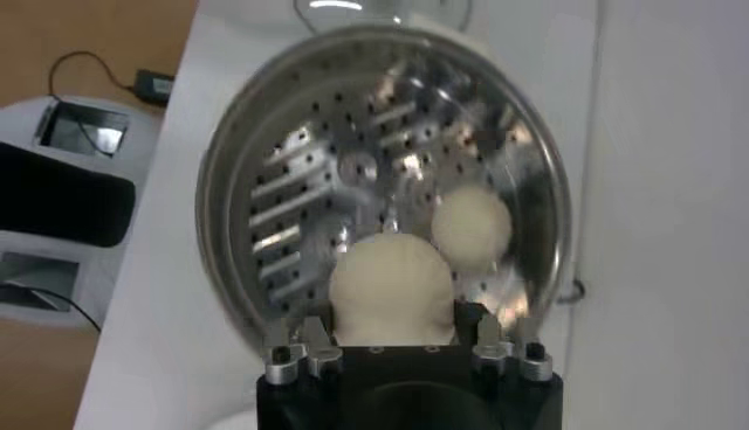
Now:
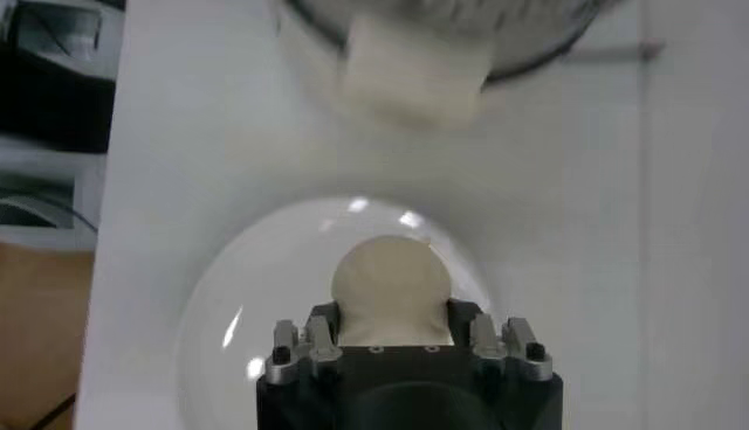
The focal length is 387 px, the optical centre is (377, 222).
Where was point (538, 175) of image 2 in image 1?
hidden
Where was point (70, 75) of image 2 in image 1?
[94, 181]
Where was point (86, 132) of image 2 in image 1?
[97, 230]
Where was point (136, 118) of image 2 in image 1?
[127, 313]
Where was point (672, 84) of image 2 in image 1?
[597, 320]
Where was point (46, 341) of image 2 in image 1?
[21, 404]
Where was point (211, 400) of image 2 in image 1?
out of view
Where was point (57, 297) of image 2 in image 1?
[42, 361]
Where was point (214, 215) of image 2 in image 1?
[177, 407]
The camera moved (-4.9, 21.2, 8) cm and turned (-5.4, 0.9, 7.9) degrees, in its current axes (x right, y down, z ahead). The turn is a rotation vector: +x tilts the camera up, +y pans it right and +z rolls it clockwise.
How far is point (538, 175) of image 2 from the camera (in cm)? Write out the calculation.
Same point in image 1: hidden, so can't triangulate
Estimated depth ≈ 43.6 cm
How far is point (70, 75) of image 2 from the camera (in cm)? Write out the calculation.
Same point in image 1: (94, 181)
Lens distortion: small
Without the rotation = (94, 181) rotated by (5.4, -0.9, -7.9) degrees = (76, 184)
Disparity in y = 184 - 75 = 109 px
Pixels from centre = 184 - 222 = -38 px
Depth = (focal length × move down - pixels from centre × move ahead) / disparity = (387 × 21.2 - (-38) × 8) / 109 = (8204.4 - (-304)) / 109 = 8508.4 / 109 = 78.1 cm
